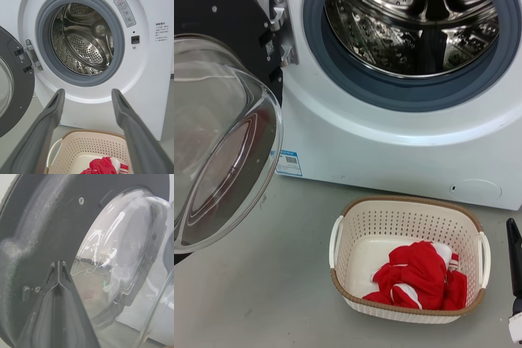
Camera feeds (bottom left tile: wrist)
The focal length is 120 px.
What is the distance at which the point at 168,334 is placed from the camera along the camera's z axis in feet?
1.936

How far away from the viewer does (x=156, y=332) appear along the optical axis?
613 mm

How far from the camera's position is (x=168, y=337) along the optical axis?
59.9cm

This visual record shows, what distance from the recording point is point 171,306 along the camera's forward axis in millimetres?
539
